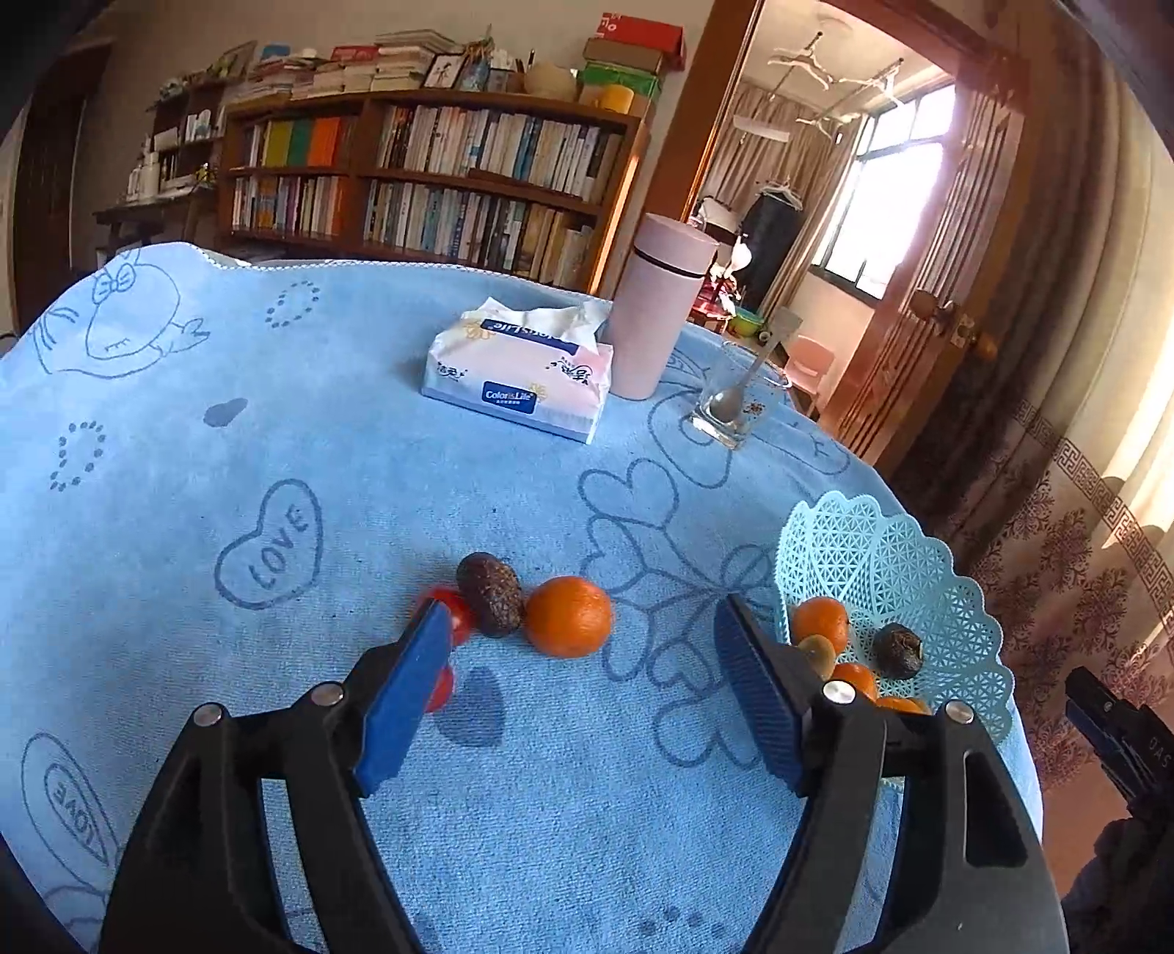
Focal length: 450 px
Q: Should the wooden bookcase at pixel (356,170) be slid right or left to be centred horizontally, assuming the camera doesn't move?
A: right
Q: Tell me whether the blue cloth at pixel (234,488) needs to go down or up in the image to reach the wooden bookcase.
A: up
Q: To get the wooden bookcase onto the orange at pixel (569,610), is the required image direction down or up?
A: down
